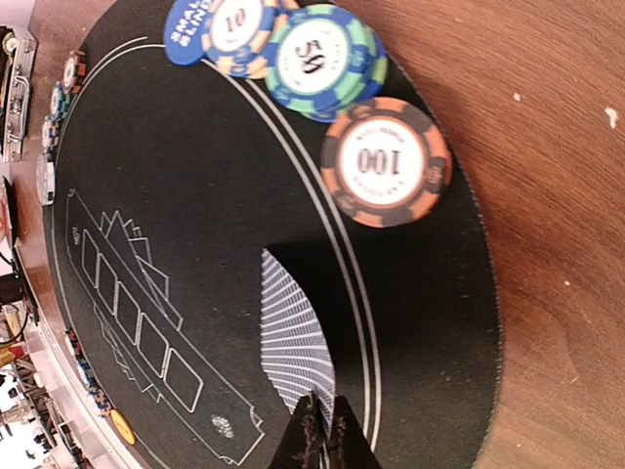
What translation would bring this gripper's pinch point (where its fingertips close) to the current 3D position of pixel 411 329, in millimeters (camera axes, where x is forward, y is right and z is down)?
(20, 32, -20)

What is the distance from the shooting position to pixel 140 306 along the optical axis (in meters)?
0.207

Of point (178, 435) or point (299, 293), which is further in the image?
point (178, 435)

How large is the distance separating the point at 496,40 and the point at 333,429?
121 mm

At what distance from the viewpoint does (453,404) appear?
0.353 feet

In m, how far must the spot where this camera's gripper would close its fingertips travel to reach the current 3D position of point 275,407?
0.076

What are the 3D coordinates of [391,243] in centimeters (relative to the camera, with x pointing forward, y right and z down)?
(11.1, 2.5, 0.4)

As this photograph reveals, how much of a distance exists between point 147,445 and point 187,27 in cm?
38.2

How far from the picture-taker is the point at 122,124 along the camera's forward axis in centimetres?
18.5

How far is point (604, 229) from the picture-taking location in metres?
0.075

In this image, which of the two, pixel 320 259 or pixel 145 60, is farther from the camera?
pixel 145 60

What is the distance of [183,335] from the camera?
0.605ft

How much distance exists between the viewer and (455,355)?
0.105 m

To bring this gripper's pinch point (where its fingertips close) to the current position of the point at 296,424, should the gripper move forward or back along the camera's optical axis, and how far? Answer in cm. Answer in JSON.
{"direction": "back", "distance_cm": 2.0}

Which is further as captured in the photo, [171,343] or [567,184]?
[171,343]

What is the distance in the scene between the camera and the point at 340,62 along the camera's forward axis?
0.097 metres

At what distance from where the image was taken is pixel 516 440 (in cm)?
9.8

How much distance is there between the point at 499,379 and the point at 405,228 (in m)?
0.065

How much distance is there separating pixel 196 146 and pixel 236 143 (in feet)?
0.089

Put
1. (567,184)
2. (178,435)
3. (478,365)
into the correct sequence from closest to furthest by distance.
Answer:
(567,184)
(478,365)
(178,435)

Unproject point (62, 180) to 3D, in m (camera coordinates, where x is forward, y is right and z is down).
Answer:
(0.265, -0.260, -0.052)

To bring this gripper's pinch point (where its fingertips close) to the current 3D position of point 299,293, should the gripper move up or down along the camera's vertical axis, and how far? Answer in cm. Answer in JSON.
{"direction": "up", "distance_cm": 3.3}

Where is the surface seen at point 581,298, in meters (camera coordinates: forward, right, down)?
(0.082, 0.085, 0.021)

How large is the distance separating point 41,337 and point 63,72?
53.7cm

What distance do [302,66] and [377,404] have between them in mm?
133

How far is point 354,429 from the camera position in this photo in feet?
0.232

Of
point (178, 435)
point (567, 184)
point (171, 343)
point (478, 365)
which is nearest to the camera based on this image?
point (567, 184)
